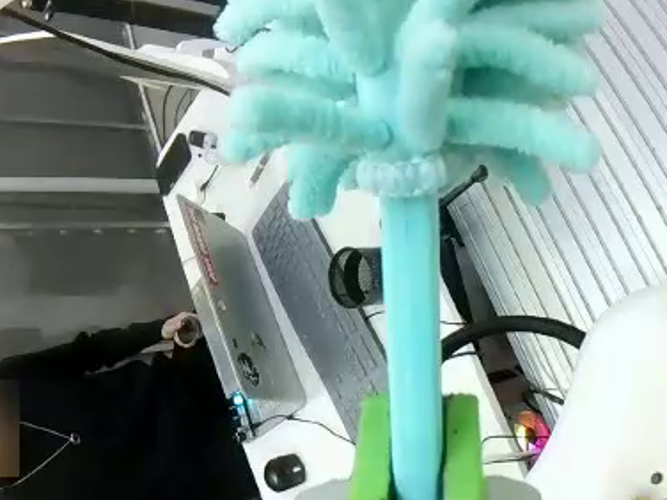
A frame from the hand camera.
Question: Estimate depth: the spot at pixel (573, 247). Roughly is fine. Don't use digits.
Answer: sixty-seven centimetres

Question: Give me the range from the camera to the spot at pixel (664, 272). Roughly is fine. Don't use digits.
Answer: sixty centimetres

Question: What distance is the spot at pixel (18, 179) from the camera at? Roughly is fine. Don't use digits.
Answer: three hundred three centimetres

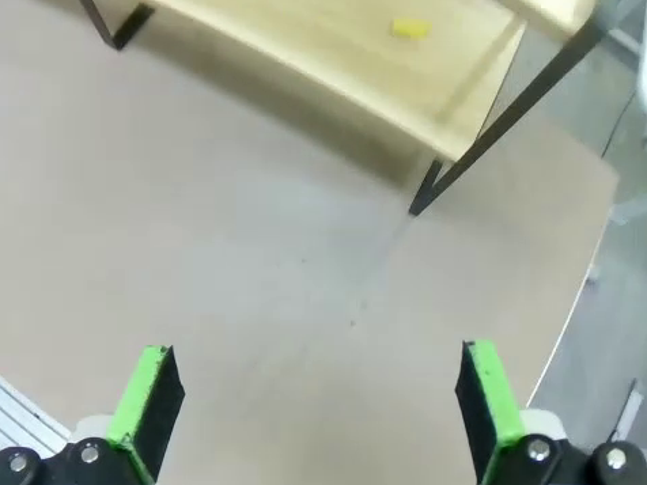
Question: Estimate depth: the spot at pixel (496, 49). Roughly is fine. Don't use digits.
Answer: thirty-nine centimetres

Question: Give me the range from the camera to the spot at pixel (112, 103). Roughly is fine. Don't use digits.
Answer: fifty-two centimetres

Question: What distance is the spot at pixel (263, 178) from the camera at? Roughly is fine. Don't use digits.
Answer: fifty-two centimetres

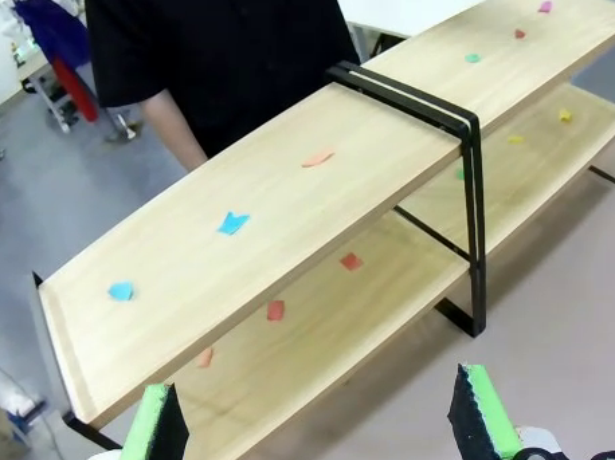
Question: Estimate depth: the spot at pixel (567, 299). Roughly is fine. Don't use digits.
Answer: sixty-four centimetres

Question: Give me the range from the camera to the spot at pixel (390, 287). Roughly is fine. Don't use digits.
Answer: fifty-five centimetres

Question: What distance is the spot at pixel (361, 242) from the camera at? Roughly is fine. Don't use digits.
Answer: sixty-one centimetres

